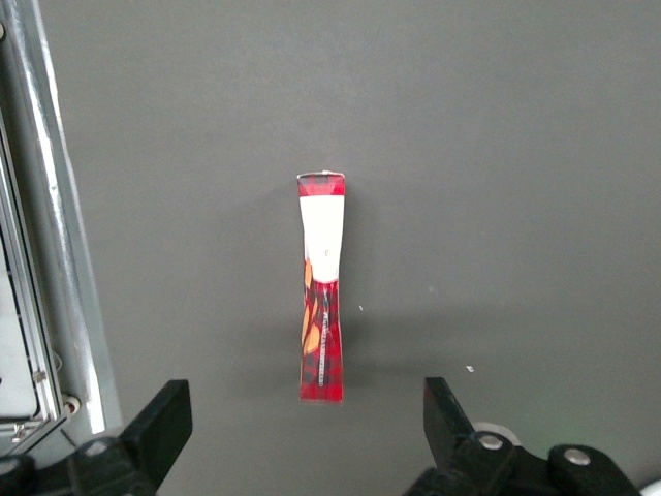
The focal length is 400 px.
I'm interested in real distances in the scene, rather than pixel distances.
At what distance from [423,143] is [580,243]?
21.3 centimetres

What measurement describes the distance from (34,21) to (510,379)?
2.180 feet

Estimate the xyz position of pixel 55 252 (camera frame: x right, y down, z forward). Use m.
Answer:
(-0.875, -0.002, 1.251)

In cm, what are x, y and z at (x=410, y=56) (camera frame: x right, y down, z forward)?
(8.2, -20.9, 42.3)

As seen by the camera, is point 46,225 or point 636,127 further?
point 46,225

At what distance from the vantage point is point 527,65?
42.2cm

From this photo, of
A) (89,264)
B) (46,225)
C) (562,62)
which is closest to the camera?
(562,62)

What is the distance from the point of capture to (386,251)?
458mm

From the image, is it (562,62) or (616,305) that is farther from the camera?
(616,305)

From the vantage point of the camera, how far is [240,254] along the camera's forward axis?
0.461m

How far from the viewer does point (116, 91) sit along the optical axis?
432mm

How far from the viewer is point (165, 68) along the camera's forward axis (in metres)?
0.428

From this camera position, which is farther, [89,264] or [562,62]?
[89,264]

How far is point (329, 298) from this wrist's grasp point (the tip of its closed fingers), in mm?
197

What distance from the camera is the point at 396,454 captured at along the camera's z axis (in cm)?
50.2

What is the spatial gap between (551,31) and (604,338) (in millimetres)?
350

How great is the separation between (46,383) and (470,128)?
4.649 ft

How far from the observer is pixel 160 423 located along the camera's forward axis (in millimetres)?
123

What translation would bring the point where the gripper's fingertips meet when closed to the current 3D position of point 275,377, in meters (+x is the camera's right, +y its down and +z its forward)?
(-0.059, 0.098, 0.322)

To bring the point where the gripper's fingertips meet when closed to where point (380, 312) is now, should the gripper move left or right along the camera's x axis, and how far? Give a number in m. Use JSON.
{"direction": "right", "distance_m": 0.067}

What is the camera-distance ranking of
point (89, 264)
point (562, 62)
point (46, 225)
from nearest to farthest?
point (562, 62)
point (89, 264)
point (46, 225)

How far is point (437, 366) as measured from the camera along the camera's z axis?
48.1cm

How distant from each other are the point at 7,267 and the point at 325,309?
4.190 feet

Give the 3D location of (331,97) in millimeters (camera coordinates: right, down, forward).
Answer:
(-3, -168, 431)

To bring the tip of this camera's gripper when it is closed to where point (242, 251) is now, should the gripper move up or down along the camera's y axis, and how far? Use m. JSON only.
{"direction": "up", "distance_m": 0.054}

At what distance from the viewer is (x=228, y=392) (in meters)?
0.490

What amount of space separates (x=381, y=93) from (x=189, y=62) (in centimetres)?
20.9
